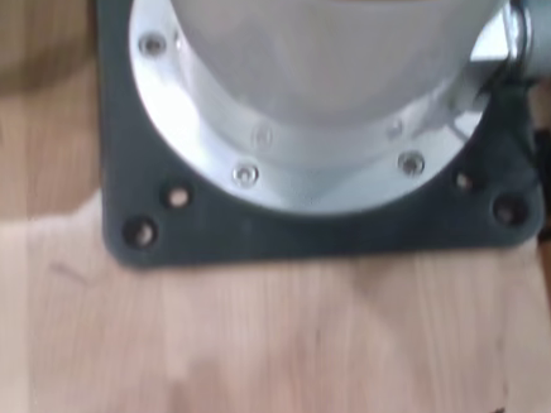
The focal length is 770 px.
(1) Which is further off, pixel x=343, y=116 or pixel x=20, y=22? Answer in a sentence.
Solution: Pixel x=20, y=22 is the more distant one.
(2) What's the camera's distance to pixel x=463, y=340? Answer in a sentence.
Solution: The camera is 24.9 cm from pixel x=463, y=340.
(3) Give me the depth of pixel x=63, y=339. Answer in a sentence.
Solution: It's about 24.3 cm away.
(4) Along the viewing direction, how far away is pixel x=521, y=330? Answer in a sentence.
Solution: Pixel x=521, y=330 sits about 25.1 cm away.
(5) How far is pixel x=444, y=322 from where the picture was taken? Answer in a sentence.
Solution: Its depth is about 25.0 cm.
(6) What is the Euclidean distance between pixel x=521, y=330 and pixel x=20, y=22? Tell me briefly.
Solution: About 19.8 cm, straight-line.
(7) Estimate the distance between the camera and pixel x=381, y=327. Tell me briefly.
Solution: Roughly 24.9 cm.
